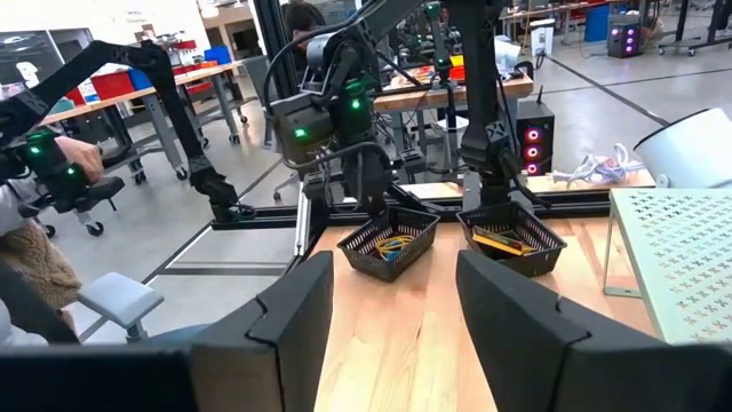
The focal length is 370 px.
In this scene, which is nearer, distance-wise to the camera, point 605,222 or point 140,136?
point 605,222

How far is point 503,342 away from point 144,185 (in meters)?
4.792

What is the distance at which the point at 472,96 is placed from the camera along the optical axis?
612 millimetres

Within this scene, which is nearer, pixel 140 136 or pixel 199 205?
pixel 199 205

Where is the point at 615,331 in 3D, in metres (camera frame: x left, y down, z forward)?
(-0.042, 0.021, 0.061)

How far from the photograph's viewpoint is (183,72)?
14.401 ft

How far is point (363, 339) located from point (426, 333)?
0.084 m

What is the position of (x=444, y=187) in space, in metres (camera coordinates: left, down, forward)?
(-0.184, -0.042, 0.862)

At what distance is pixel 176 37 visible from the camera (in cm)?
450.2

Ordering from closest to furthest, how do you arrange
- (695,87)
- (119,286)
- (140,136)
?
(119,286), (695,87), (140,136)

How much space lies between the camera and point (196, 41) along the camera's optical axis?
4618 mm

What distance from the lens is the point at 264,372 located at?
0.172 ft

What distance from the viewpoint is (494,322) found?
8.3 cm

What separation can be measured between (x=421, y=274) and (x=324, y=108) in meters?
0.305

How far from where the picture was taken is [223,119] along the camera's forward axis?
5.231 meters

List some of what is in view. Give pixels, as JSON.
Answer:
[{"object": "seated person", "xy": [33, 247]}]

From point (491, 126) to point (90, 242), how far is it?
3.447m

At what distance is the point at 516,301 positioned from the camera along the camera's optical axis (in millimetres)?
74
